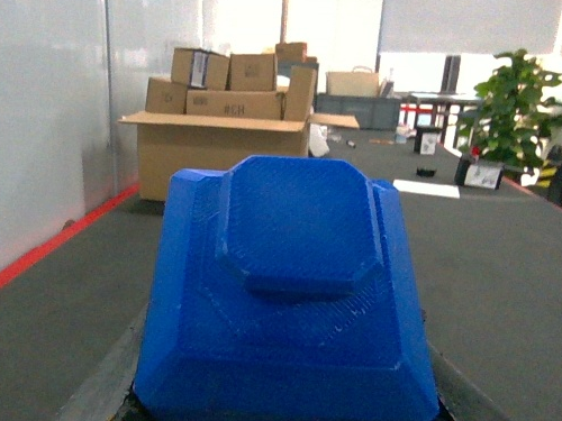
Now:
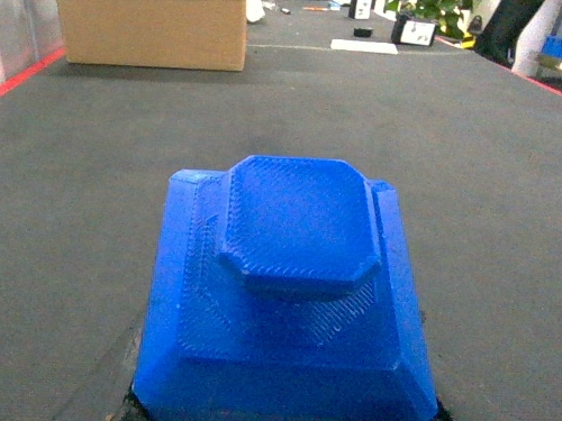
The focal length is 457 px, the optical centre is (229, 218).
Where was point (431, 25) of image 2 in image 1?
[496, 168]
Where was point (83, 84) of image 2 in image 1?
[151, 223]
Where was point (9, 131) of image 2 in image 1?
[77, 273]
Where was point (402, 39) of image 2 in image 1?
[466, 182]
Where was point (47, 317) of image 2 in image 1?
out of view
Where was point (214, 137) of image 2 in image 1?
hidden
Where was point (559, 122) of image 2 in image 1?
out of view
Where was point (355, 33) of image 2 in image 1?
[418, 172]
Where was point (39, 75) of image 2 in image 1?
[114, 211]
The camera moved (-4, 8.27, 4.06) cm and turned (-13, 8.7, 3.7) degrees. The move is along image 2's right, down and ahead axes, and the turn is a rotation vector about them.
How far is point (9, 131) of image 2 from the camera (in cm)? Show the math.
In image 1: (77, 273)
Lens distortion: small
Without the rotation = (77, 273) rotated by (13, -8.7, -3.7) degrees = (-3, 182)
Parallax in y = 182 - 131 = 51 px
Pixels from centre = 182 - 218 = -36 px
Depth = (focal length · move down - pixels from centre · move ahead) / parallax = (457 · 8.27 - (-36) · 4.06) / 51 = (3779.39 - (-146.16)) / 51 = 3925.55 / 51 = 77.0 cm
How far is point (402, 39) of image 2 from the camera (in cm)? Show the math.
In image 1: (466, 182)
Lens distortion: small
Without the rotation = (466, 182) rotated by (13, -8.7, -3.7) degrees = (386, 67)
Parallax in y = 67 - 39 = 28 px
Pixels from centre = 67 - 218 = -151 px
Depth = (focal length · move down - pixels from centre · move ahead) / parallax = (457 · 8.27 - (-151) · 4.06) / 28 = (3779.39 - (-613.06)) / 28 = 4392.45 / 28 = 156.9 cm
